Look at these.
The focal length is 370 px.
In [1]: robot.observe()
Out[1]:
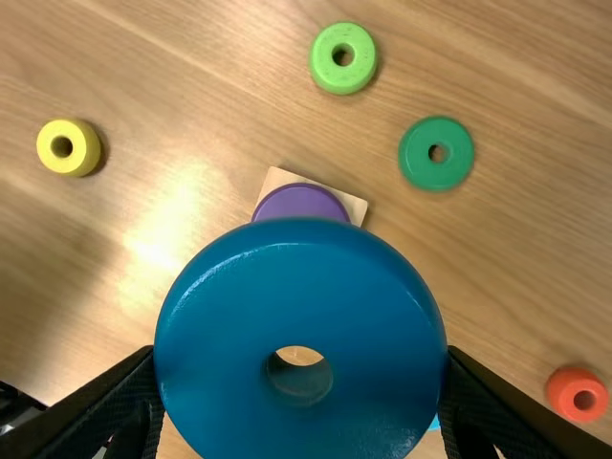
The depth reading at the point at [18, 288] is 33.7 cm.
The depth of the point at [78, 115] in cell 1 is 31.7 cm.
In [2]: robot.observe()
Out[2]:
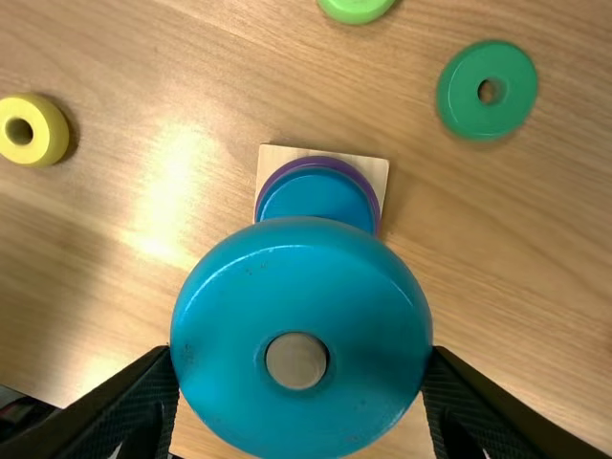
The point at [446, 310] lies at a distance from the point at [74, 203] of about 29.0 cm.
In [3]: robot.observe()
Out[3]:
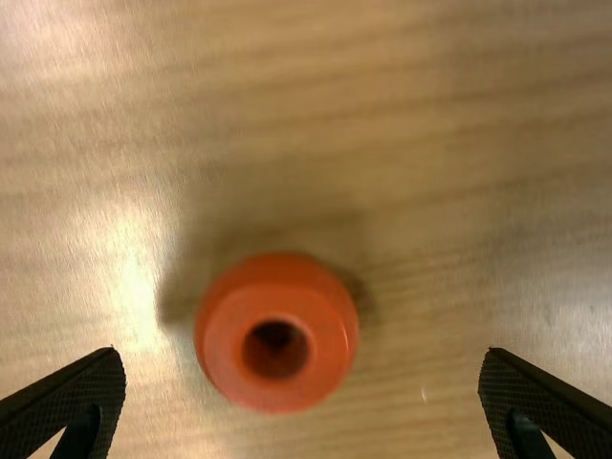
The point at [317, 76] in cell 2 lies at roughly 24.0 cm from the camera.
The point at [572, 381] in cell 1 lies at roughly 29.7 cm from the camera.
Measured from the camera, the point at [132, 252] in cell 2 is 28.3 cm away.
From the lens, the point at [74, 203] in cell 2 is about 27.6 cm away.
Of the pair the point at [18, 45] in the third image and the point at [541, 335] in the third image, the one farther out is the point at [541, 335] in the third image.
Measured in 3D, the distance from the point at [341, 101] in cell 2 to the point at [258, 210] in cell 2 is 9.6 cm.
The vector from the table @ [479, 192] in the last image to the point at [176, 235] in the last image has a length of 8.7 cm.
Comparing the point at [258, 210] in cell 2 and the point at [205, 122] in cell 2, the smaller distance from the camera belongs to the point at [258, 210] in cell 2.
